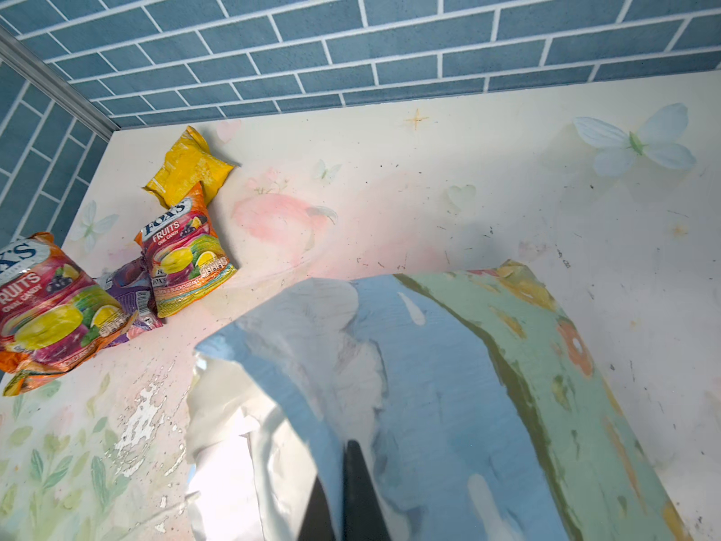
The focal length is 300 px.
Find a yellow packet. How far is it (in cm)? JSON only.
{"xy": [191, 166], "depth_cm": 48.1}
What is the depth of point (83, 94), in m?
0.61
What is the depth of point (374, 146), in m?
0.45
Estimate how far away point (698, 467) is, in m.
0.25
